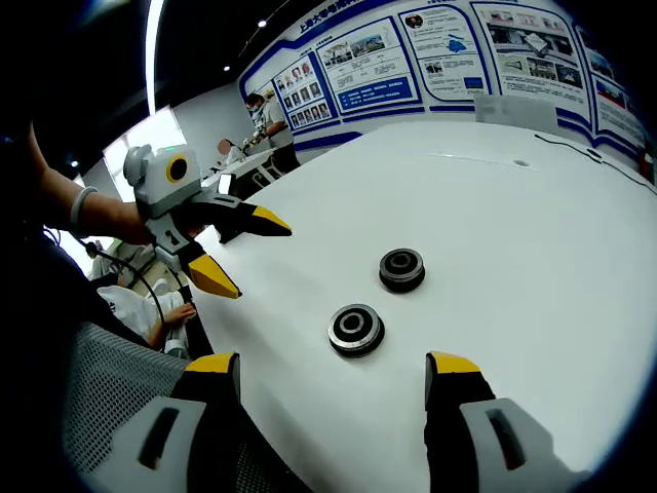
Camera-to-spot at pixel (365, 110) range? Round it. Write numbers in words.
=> Eighty-seven inches.
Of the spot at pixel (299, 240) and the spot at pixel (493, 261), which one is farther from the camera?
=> The spot at pixel (299, 240).
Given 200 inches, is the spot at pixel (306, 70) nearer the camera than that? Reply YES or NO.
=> YES.
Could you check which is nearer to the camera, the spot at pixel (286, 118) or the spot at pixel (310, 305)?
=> The spot at pixel (310, 305).
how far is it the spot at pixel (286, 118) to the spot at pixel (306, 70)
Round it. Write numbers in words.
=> Forty-two inches.
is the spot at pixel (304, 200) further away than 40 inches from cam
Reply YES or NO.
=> NO.
